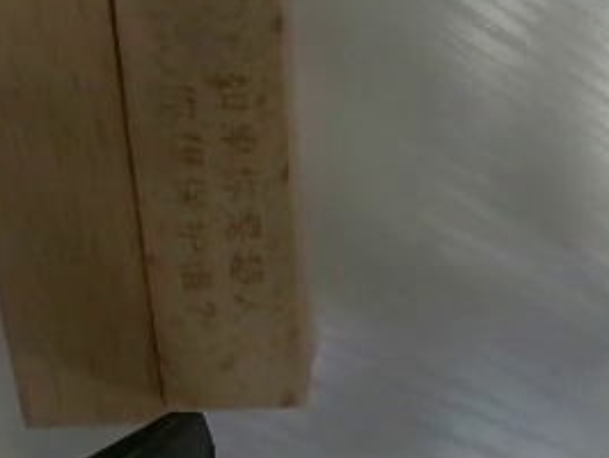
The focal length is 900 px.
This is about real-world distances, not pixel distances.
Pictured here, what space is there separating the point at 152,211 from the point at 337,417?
2.17 inches

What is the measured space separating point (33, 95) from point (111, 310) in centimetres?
3.6

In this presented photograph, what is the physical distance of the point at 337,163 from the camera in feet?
0.523

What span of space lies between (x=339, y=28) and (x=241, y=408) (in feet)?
0.220

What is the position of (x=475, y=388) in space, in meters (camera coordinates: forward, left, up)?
(0.171, -0.033, -0.031)

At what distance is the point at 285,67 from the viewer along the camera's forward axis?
14.3 centimetres

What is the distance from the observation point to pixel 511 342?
0.168 meters

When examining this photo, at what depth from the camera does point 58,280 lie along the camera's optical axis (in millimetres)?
154

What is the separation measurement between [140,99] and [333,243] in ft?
0.136

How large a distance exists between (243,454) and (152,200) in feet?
0.190

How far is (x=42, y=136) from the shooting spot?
147 mm

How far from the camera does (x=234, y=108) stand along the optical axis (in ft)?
0.473

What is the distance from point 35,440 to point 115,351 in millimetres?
35

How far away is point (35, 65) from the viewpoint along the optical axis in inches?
5.67

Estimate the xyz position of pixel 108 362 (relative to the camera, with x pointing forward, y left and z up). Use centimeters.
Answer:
(15.9, 3.2, -2.3)

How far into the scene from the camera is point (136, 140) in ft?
0.480

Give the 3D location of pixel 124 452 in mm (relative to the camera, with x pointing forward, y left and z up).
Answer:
(130, 25, -31)

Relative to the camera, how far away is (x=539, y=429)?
173mm
